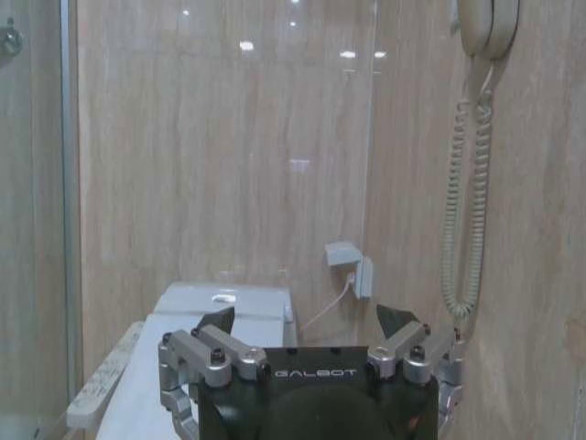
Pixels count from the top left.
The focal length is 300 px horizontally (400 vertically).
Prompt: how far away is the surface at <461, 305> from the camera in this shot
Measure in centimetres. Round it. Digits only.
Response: 49

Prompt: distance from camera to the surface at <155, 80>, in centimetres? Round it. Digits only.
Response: 106

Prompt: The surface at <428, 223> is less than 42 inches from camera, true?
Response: yes

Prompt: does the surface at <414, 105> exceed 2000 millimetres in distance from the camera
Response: no

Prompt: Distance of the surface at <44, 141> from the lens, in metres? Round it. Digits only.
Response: 0.96

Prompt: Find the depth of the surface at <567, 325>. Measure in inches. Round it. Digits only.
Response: 13

